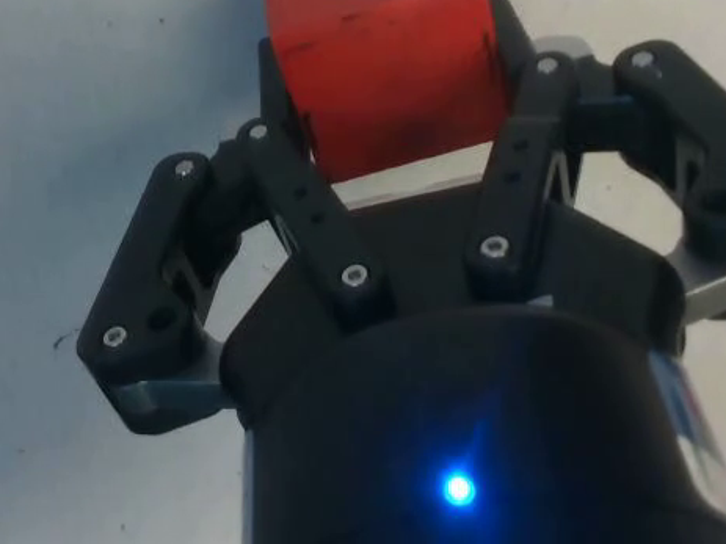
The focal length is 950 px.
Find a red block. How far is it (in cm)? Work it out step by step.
Location: (378, 18)
Opposite edges: (280, 64), (488, 5)
Apparent span = √((488 − 280)² + (64 − 5)²) = 216 px
True span ≈ 4.7 cm
Distance from the camera = focal length × true span ÷ apparent span = 950 × 4.7 ÷ 216 = 20.7 cm
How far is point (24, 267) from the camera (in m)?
0.32
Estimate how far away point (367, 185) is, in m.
0.33
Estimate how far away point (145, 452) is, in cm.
39.3
